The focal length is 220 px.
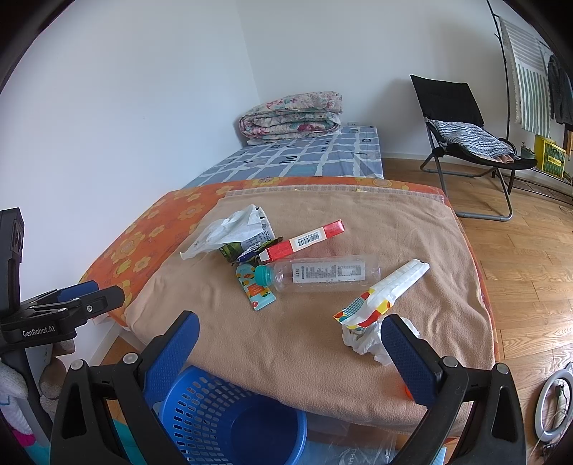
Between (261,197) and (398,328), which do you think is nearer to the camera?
(398,328)

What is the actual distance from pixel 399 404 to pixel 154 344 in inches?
10.43

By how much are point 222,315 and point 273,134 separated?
4.684ft

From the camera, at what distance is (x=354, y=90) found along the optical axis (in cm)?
141.1

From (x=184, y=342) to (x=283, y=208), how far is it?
1.592 feet

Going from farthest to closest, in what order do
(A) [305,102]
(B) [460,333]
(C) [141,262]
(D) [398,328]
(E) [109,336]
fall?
(A) [305,102] → (E) [109,336] → (C) [141,262] → (B) [460,333] → (D) [398,328]

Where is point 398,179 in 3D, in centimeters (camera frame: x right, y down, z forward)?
(75.1, -47.2, 132.9)

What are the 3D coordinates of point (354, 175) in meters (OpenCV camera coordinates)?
(0.232, -0.260, 0.728)

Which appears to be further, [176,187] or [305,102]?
[305,102]

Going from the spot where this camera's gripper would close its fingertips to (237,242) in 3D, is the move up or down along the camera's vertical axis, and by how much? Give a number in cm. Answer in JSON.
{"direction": "up", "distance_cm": 4.7}

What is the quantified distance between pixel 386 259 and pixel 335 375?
0.219m

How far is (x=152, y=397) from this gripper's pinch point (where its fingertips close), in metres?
0.092

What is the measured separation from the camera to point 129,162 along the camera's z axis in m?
0.755

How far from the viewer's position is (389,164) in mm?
1565

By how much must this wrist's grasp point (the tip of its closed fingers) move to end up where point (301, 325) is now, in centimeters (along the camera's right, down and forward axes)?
(1.6, 7.3, 16.9)

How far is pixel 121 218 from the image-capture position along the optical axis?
0.761 m

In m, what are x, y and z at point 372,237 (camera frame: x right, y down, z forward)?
(0.164, -0.022, 0.411)

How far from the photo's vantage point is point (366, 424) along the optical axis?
197mm

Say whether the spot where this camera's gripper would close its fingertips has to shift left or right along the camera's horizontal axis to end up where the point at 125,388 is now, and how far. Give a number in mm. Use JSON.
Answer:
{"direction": "left", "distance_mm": 57}

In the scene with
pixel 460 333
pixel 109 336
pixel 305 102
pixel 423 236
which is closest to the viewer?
pixel 460 333

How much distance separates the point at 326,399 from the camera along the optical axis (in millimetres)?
215

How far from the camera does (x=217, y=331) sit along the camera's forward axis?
314 millimetres

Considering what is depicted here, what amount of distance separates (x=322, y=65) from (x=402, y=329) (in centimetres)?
201.2

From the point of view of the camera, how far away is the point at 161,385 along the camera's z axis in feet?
0.216

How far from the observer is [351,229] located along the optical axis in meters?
0.439

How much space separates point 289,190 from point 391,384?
542 mm
